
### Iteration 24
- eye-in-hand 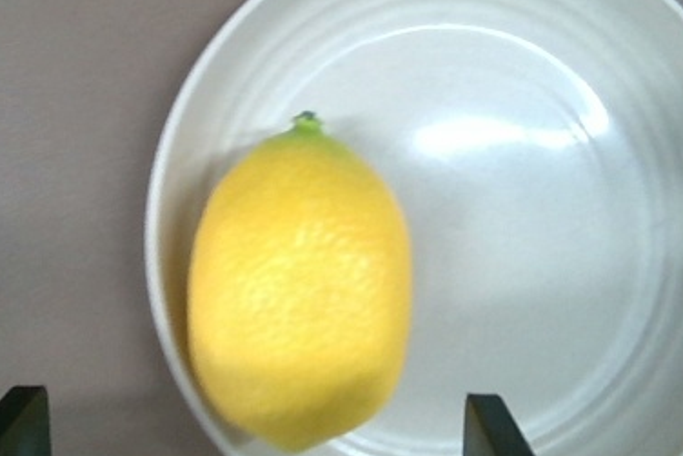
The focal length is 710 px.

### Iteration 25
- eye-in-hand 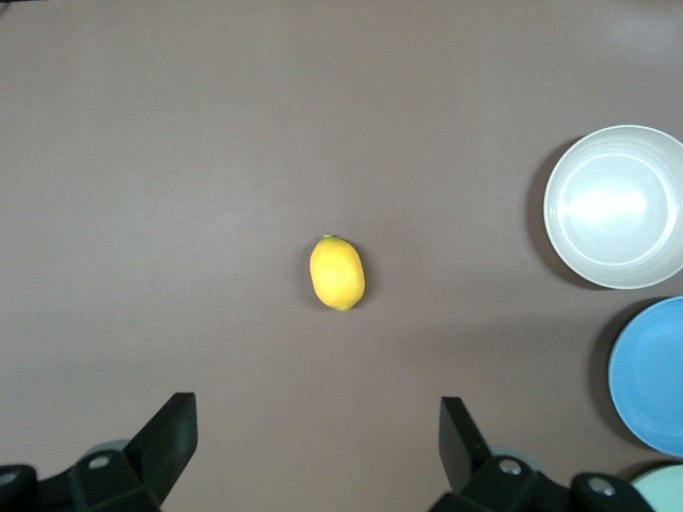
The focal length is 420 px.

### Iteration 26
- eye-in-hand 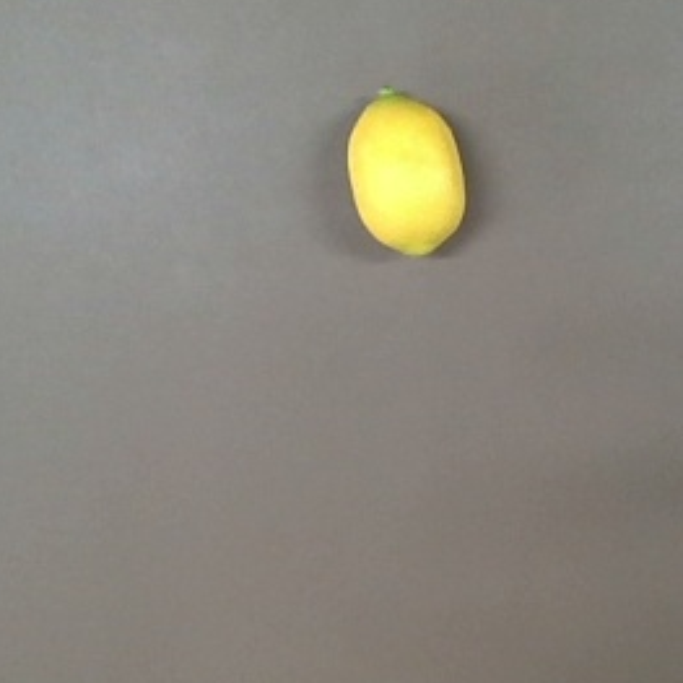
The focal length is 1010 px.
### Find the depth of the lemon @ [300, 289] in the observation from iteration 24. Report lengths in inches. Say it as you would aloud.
seven inches

